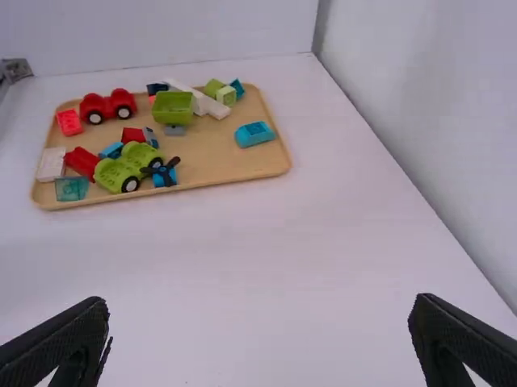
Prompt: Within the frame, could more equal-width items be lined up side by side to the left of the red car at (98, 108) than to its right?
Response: no

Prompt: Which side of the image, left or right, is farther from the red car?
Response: right

